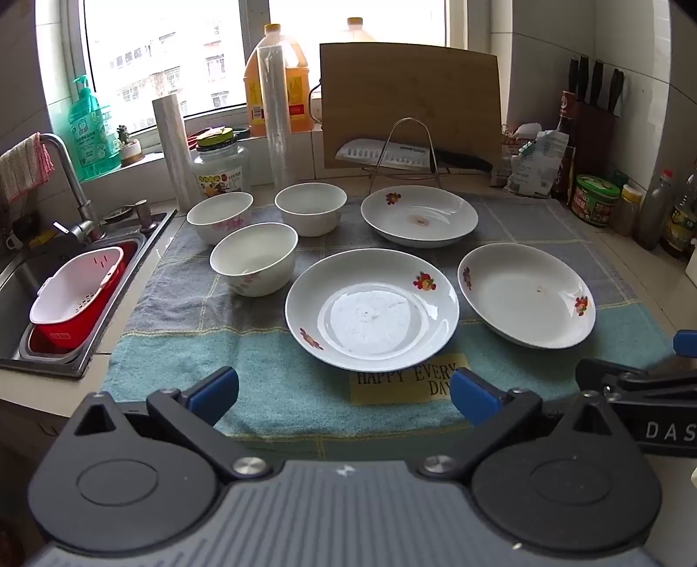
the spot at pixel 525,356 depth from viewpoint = 0.300 metres.
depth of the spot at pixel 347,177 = 0.662 metres.
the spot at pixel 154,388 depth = 0.283 metres.
